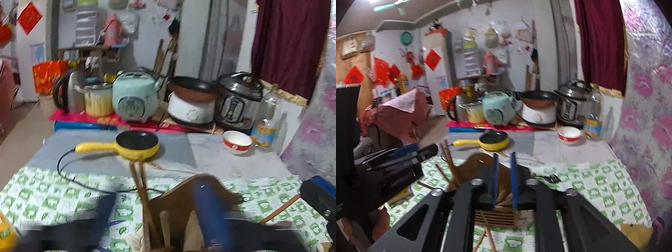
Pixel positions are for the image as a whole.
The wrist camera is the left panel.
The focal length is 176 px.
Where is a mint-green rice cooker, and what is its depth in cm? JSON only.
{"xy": [133, 96], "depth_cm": 70.8}
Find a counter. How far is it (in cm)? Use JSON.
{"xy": [177, 147], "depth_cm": 66.8}
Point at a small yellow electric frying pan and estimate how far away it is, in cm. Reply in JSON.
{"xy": [138, 145], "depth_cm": 57.1}
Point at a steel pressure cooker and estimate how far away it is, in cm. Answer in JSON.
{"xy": [239, 101], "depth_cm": 73.9}
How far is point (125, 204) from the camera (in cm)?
38.7
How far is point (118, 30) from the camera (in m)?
1.60
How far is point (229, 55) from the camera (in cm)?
200.5
